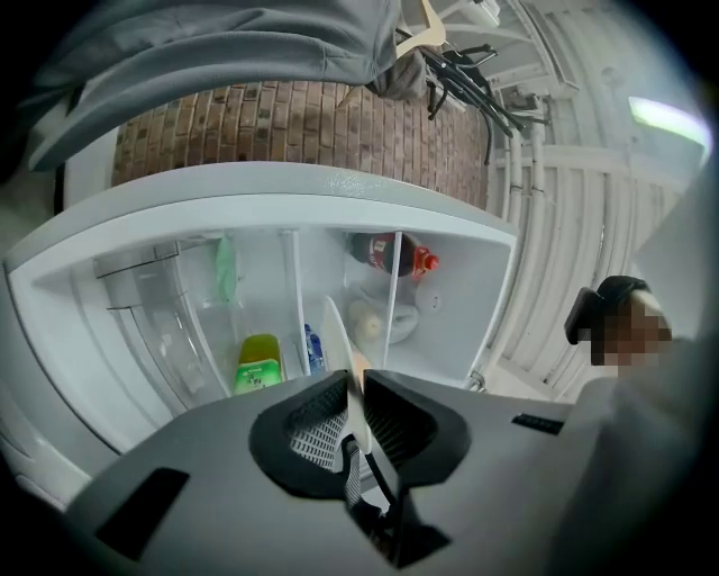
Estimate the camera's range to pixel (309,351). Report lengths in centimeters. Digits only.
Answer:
45.4
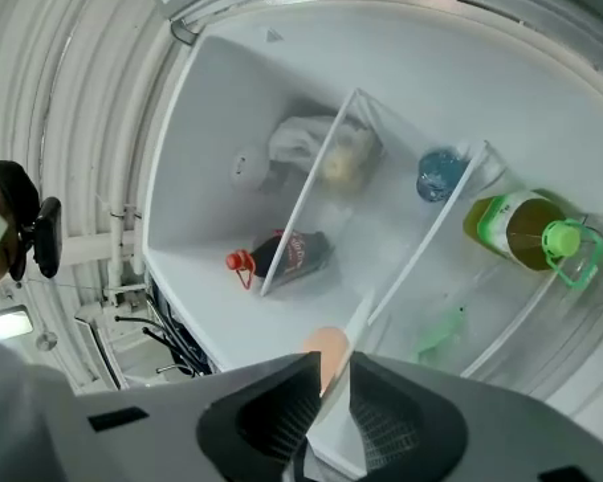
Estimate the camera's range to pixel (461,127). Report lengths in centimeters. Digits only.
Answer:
19.3
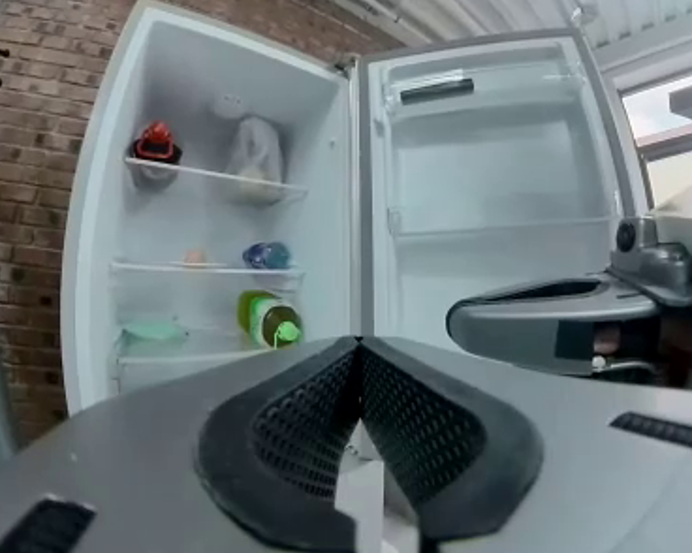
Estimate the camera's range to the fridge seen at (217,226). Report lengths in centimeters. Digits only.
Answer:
80.2
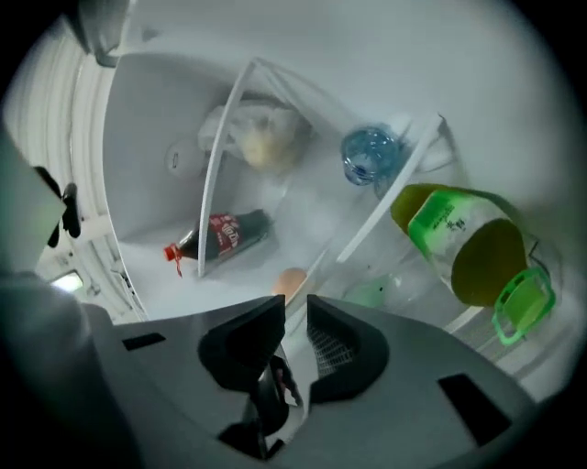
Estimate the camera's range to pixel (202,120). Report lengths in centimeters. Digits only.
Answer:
23.8
